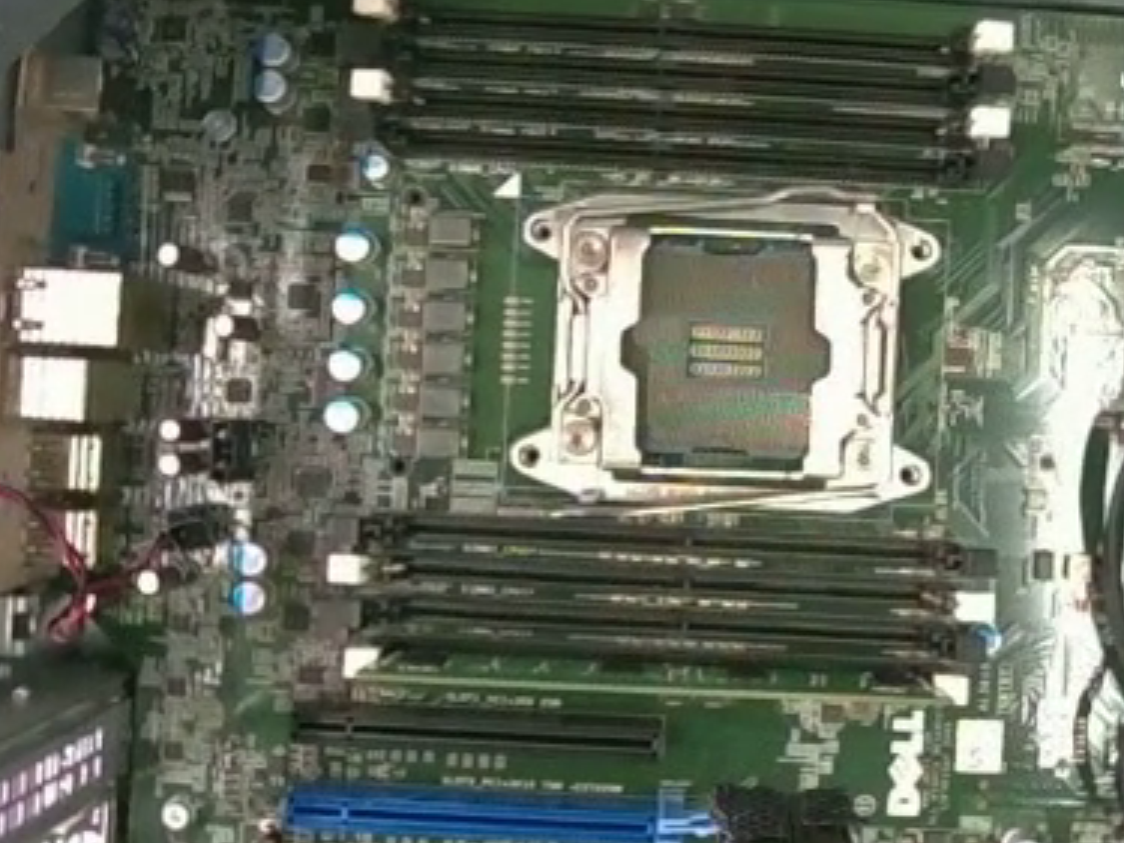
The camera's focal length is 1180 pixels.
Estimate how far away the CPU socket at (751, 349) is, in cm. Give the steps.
Physical size ≈ 8.3 cm
Endpoints: (560, 342), (895, 355)
Size in pixels = √((895 − 560)² + (355 − 342)²) = 335 px
Depth = focal length × physical size / size in pixels = 1180 × 8.3 / 335 = 29.2 cm
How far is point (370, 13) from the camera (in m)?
0.278
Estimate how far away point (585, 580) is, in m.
0.291
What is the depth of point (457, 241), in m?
0.292
